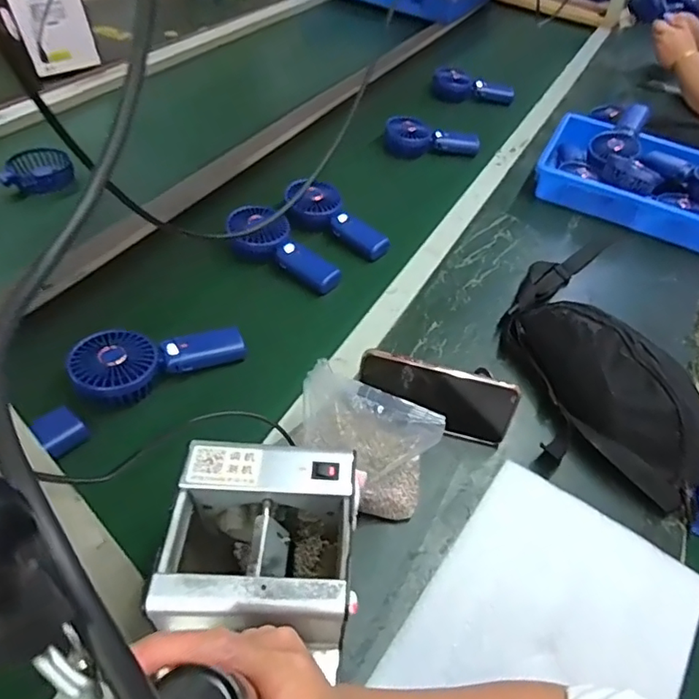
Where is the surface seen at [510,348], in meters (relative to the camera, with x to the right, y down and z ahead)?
(0.208, -0.001, 0.661)

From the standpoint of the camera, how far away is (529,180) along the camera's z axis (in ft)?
3.046

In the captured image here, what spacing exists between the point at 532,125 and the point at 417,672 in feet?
3.337

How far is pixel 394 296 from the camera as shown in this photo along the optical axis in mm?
724

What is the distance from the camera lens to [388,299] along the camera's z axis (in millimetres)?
721

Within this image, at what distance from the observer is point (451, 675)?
0.422m

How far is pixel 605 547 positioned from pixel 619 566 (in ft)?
0.067

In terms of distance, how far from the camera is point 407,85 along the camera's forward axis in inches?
44.78

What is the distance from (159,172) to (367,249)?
102.5 centimetres

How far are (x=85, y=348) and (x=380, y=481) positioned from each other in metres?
0.349

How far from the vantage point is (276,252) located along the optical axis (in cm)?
76.1

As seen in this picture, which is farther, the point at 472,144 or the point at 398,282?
the point at 472,144

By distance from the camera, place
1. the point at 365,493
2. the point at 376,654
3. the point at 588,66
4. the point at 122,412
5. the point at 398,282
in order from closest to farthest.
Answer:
the point at 376,654, the point at 365,493, the point at 122,412, the point at 398,282, the point at 588,66

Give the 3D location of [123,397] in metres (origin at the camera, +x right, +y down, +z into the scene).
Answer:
(-0.239, 0.053, 0.587)

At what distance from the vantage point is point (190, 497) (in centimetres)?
39.2

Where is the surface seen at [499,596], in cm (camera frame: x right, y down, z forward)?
(13.9, 22.6, 46.6)

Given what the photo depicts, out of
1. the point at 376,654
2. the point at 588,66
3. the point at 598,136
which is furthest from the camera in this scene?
the point at 588,66

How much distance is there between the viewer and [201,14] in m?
1.492

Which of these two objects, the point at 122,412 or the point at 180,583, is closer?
the point at 180,583

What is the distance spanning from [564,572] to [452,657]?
0.455 ft

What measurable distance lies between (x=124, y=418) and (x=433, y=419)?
33.8 centimetres

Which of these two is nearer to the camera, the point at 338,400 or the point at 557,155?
the point at 338,400

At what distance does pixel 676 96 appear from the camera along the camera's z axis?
3.886 ft
